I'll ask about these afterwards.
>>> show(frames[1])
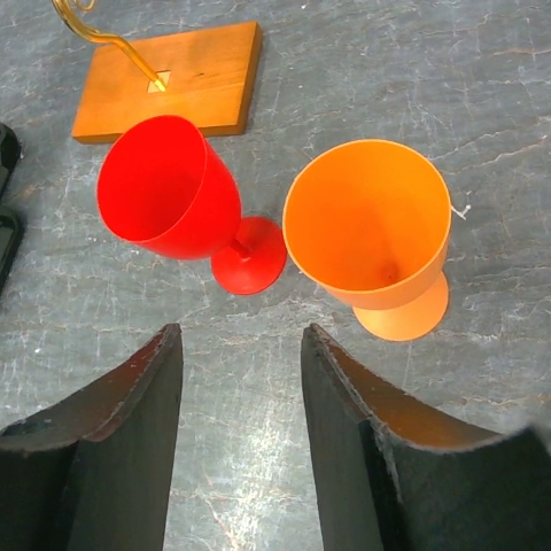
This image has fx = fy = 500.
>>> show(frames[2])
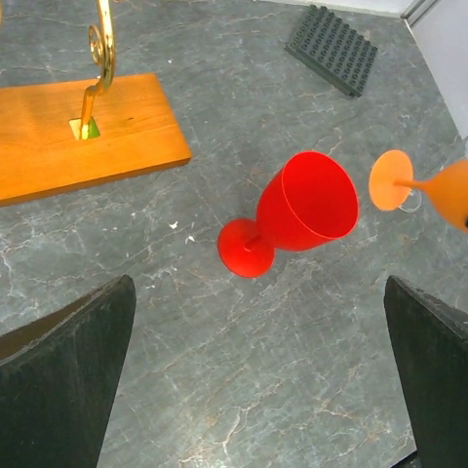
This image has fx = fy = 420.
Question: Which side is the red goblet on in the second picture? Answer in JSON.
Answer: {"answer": "right"}

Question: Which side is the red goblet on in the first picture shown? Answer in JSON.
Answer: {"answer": "left"}

